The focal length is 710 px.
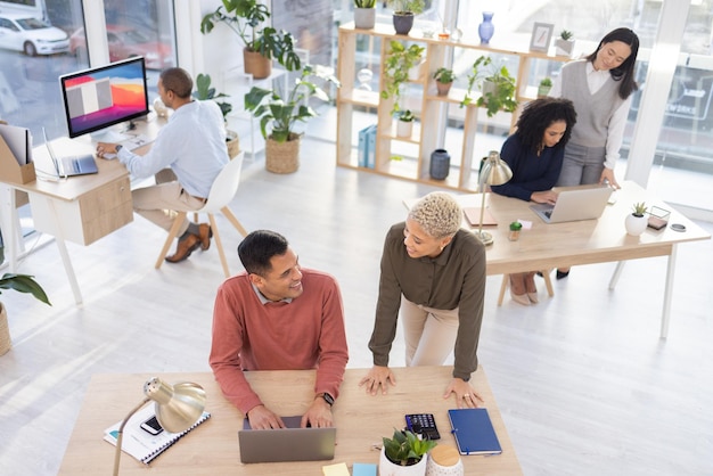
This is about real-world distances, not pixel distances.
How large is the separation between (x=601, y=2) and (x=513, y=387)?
3.00 m

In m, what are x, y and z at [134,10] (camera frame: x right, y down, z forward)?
(-1.63, -1.67, 5.23)

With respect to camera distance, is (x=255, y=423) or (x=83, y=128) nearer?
(x=255, y=423)

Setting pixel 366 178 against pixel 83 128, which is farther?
pixel 366 178

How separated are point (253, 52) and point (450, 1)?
1.61 meters

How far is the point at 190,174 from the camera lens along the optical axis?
166 inches

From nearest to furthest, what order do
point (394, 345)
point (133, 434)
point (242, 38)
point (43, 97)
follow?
point (133, 434), point (394, 345), point (43, 97), point (242, 38)

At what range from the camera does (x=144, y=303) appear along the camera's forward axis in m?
4.20

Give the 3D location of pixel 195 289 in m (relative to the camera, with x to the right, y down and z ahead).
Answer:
(-0.99, 0.32, 4.36)

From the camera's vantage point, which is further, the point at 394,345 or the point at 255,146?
the point at 255,146

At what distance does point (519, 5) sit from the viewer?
17.4 feet

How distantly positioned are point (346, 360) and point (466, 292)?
0.49 meters

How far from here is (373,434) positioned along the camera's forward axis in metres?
2.23

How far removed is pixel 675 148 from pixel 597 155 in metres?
1.55

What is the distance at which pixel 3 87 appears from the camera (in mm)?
4391

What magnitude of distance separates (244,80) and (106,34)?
4.22 feet

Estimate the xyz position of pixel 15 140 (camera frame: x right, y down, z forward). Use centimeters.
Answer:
(-181, -52, 377)

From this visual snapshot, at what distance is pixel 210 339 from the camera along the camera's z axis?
3883 millimetres

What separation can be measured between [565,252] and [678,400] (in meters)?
1.00

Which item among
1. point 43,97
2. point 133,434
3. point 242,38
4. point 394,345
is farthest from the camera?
point 242,38

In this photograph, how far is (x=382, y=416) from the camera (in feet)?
7.57

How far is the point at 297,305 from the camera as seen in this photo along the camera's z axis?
8.09ft

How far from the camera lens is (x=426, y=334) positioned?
9.95 feet
